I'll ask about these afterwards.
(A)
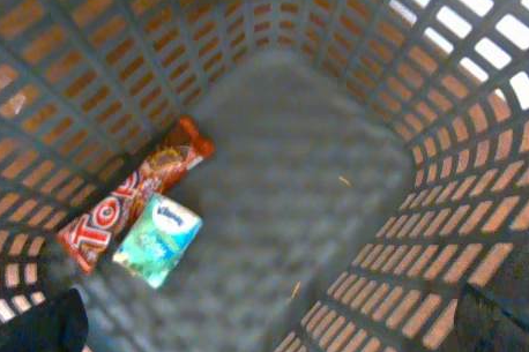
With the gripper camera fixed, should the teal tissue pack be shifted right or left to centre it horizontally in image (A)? Right.
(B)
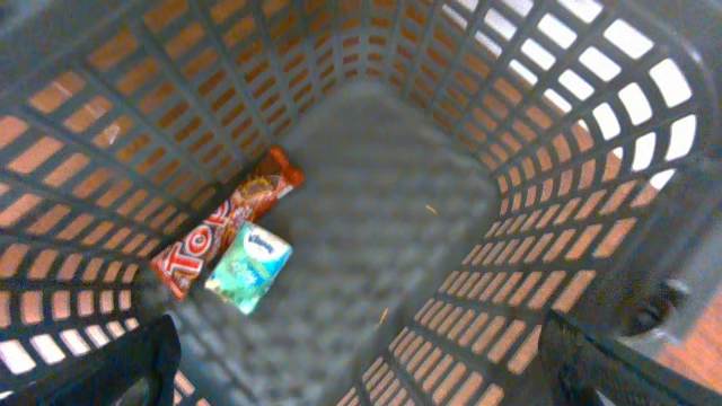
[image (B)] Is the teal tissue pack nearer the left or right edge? Left.
